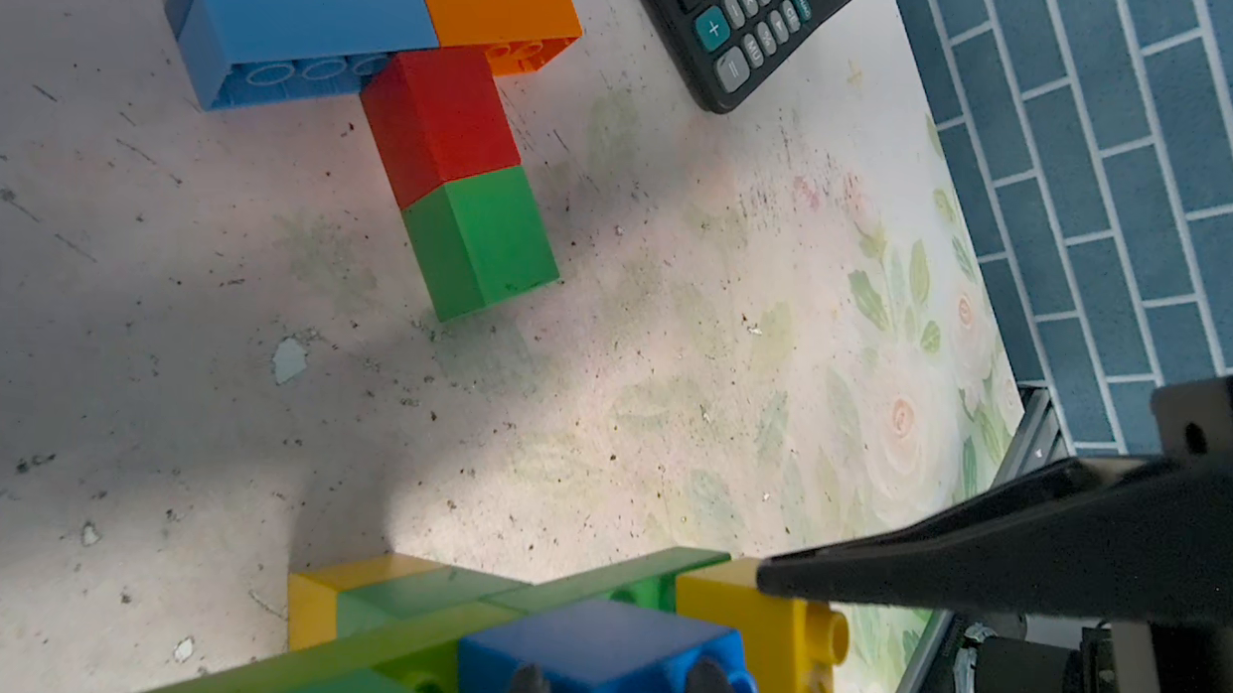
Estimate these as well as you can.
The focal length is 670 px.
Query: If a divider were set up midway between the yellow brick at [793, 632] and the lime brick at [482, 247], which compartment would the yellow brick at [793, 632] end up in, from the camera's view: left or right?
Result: right
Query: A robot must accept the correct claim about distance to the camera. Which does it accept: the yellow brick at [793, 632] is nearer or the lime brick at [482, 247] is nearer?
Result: the yellow brick is nearer
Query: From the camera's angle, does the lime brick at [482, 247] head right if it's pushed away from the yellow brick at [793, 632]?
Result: no
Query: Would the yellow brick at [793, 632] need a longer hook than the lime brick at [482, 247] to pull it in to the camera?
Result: no
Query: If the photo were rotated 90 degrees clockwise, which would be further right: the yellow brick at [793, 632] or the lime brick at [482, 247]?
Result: the lime brick
